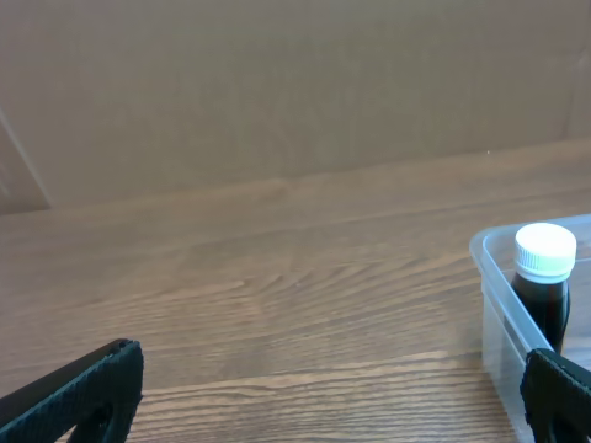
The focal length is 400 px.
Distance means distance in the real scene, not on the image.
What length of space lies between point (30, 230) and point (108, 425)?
62.6 cm

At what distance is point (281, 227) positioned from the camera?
492mm

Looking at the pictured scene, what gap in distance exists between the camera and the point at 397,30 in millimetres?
509

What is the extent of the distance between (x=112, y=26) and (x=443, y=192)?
0.468 meters

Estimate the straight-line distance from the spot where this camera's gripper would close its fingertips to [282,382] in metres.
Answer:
0.217

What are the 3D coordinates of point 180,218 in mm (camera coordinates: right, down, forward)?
(-155, -4, 559)

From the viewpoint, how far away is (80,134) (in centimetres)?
60.0

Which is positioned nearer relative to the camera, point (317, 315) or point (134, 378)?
point (134, 378)

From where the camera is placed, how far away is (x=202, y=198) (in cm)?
60.3

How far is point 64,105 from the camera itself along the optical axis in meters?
0.577

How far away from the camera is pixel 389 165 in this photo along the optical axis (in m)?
0.595

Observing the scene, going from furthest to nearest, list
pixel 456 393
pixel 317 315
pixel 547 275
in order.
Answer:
pixel 317 315, pixel 456 393, pixel 547 275

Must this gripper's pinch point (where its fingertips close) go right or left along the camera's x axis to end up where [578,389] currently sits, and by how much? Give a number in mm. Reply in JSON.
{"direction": "right", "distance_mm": 45}

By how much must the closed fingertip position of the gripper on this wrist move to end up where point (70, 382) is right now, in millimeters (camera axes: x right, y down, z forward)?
(-48, -5, -20)

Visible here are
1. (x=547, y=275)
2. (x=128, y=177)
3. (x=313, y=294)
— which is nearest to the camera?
(x=547, y=275)

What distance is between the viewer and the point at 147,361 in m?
0.340

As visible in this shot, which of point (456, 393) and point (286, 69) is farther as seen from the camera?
point (286, 69)

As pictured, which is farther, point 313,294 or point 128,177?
point 128,177

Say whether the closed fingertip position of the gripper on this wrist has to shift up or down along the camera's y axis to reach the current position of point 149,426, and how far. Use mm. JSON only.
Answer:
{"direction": "down", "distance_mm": 108}

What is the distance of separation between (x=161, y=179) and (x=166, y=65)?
171mm

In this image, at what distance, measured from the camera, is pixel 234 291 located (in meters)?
0.399

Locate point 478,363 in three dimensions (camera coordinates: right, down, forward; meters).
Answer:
(0.132, 0.103, 0.276)

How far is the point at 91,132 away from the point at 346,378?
1.680ft

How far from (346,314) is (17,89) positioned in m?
0.539

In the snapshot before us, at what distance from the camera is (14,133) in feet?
1.976

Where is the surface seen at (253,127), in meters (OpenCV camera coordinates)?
(-0.060, -0.136, 0.586)

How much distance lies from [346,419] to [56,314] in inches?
12.46
